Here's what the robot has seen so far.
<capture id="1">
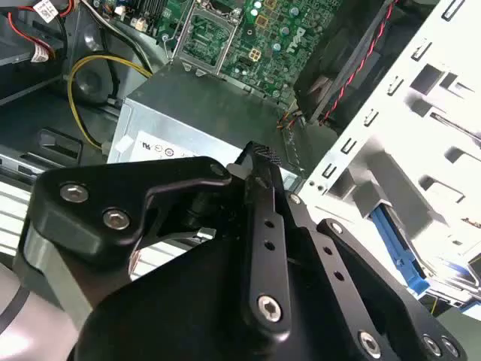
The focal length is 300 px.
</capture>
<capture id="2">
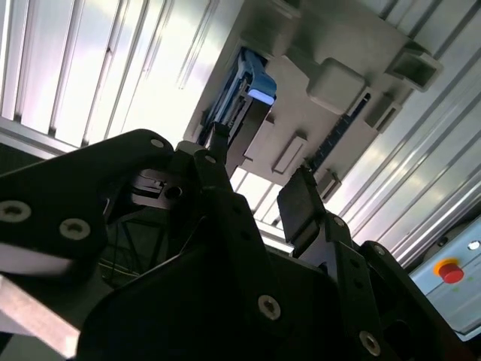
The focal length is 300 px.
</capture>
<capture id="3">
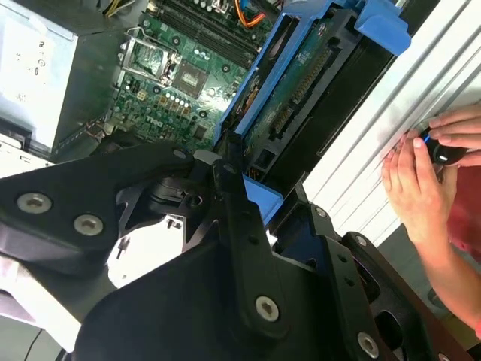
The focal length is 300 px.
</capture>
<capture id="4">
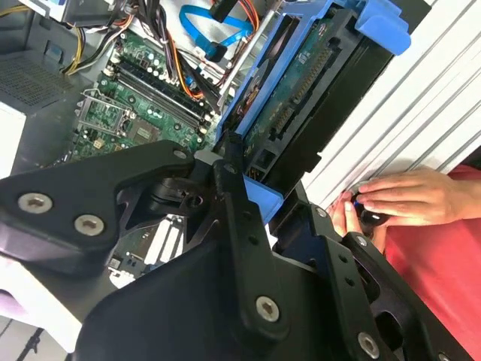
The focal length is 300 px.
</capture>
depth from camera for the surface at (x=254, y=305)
Approximately 2.4 inches

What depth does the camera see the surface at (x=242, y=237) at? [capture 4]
Approximately 3.1 inches

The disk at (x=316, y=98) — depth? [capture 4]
Approximately 4.4 inches

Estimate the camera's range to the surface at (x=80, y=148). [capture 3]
Approximately 15.1 inches

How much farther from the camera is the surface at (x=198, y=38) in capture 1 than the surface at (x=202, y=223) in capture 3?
8.0 inches

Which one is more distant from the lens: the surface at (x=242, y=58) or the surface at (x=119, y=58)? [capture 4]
The surface at (x=119, y=58)

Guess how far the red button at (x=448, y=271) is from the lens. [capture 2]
Approximately 16.5 inches

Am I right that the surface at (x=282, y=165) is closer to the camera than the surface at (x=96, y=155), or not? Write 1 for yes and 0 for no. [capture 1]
1

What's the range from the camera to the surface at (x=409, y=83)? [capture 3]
Approximately 17.0 inches

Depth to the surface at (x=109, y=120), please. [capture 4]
Approximately 17.6 inches

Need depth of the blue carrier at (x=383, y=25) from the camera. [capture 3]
Approximately 3.8 inches

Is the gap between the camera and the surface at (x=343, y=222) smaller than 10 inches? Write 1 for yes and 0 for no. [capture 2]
1

